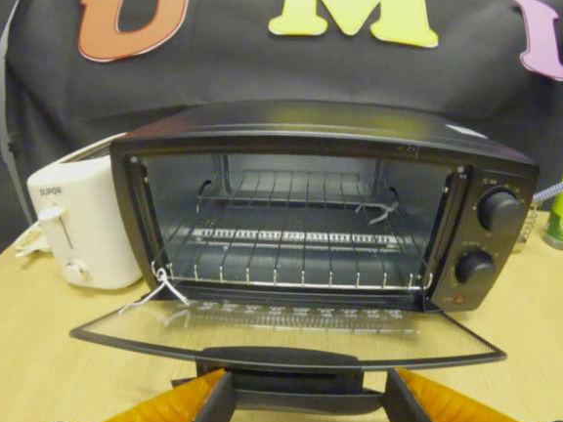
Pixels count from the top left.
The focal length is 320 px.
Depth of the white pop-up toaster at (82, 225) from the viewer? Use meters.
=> It's about 0.274 meters away.
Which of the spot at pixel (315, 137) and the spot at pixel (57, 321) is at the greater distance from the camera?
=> The farther one is the spot at pixel (57, 321).
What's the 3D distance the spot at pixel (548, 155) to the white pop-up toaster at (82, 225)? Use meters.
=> Just about 0.914 meters.
